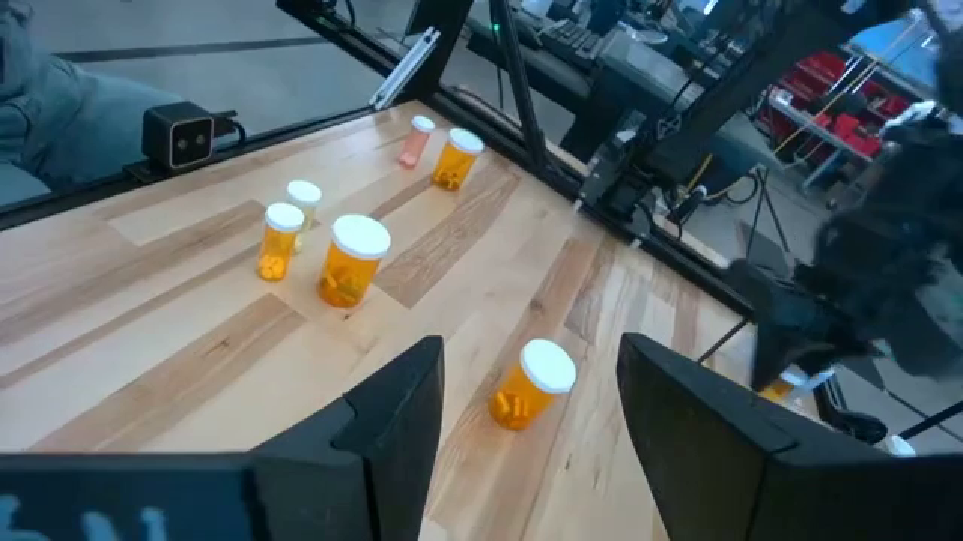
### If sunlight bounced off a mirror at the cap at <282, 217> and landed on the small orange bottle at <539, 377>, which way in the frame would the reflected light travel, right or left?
right

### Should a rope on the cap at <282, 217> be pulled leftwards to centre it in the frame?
no

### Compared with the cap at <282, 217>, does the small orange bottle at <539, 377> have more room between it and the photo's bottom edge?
no

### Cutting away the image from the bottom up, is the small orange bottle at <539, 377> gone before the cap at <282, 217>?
yes

